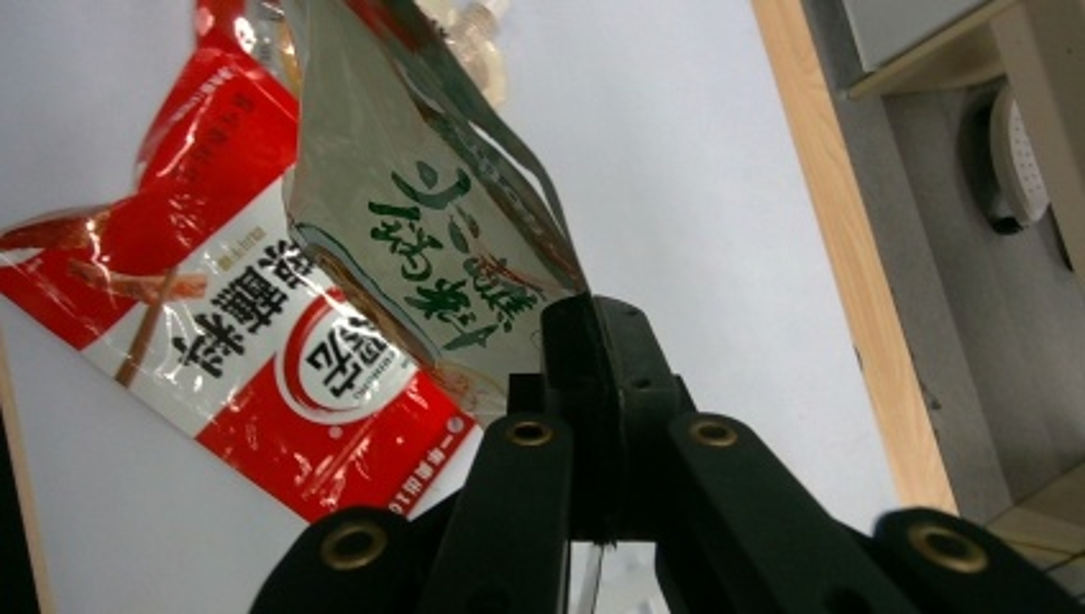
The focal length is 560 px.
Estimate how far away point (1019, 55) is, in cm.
111.8
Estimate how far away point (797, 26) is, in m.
0.497
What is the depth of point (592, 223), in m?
0.356
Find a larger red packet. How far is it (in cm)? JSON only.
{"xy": [167, 277], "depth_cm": 24.9}
